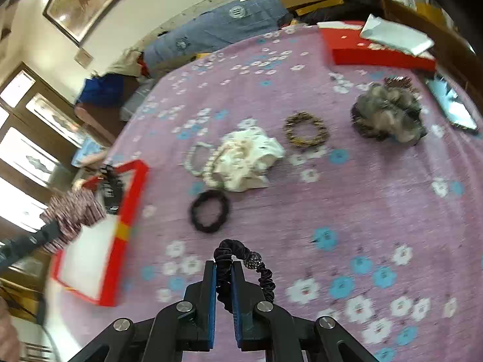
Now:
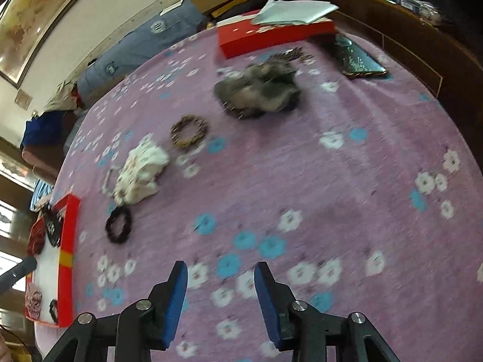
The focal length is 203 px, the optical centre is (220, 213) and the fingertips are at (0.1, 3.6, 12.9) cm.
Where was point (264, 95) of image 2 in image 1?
[401, 125]
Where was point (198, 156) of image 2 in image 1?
[318, 161]
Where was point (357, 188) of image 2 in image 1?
[451, 238]
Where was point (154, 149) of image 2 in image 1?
[267, 139]
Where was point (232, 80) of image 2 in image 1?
[372, 97]
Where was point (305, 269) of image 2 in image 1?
[404, 303]
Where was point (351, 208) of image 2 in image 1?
[445, 256]
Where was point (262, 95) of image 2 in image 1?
[401, 125]
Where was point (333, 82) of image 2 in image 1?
[439, 126]
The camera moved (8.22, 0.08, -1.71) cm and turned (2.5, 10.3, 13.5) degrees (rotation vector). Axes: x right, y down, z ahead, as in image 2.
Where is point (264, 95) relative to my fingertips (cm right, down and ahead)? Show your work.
Same point in image 1: (401, 125)
Lens distortion: too large to triangulate
Depth ≈ 16.5 cm
Right of the camera ≈ 4.1 cm
Down from the camera ≈ -11.2 cm
From the fingertips = (right, down, depth) − fingertips = (4.1, -11.2, 16.5) − (0.1, 3.6, 12.9) = (4.0, -14.8, 3.6) cm
Would closing now pinch that exact spot? no
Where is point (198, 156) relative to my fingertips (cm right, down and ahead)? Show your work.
Same point in image 1: (318, 161)
Lens distortion: too large to triangulate
Depth ≈ 23.7 cm
Right of the camera ≈ -2.6 cm
Down from the camera ≈ -7.0 cm
From the fingertips = (right, down, depth) − fingertips = (-2.6, -7.0, 23.7) − (0.1, 3.6, 12.9) = (-2.7, -10.6, 10.8) cm
Would closing now pinch that exact spot? no
